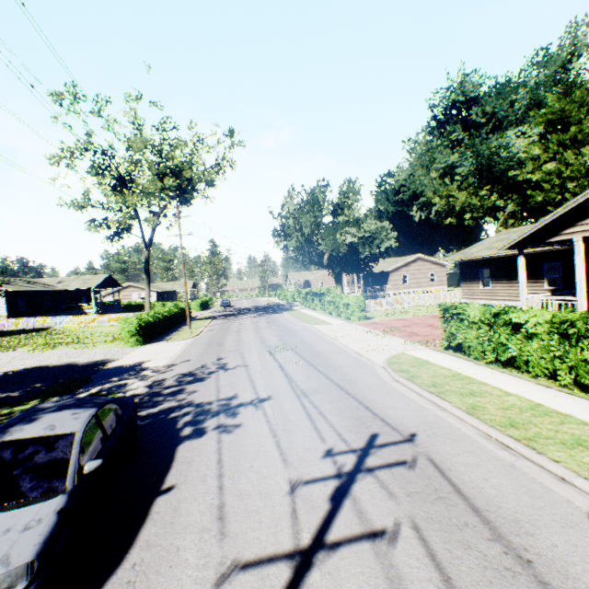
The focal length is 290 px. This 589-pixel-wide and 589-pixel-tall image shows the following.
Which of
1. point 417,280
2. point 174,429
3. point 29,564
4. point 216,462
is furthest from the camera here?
point 417,280

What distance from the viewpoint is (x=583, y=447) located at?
5453 mm

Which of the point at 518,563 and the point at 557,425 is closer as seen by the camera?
the point at 518,563

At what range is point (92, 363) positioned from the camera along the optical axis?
53.5ft

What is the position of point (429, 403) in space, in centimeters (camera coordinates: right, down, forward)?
(371, 300, 810)

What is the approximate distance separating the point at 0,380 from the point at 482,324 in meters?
20.8

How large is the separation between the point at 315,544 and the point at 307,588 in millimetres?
587

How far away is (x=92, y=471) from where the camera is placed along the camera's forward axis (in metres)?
4.33

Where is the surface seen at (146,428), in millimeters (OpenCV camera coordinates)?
(-4020, 3645, 8016)

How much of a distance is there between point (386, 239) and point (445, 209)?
30.8 meters

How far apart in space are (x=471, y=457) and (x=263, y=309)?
4053 centimetres

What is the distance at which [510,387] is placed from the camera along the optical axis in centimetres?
841

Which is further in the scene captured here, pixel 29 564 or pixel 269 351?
pixel 269 351

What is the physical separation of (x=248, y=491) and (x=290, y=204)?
2767cm

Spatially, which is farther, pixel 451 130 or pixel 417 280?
pixel 451 130

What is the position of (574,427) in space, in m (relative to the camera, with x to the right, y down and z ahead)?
(5.84, 2.77, 6.14)

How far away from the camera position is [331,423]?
7.38 m

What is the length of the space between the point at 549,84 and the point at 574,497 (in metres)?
63.4

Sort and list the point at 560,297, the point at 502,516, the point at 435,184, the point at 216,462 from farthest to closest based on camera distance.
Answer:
the point at 435,184 > the point at 560,297 > the point at 216,462 > the point at 502,516

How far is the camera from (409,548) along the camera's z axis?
3842mm

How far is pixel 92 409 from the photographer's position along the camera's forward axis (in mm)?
5371

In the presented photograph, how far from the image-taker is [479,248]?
78.1 feet

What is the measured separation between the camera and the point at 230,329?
26609mm
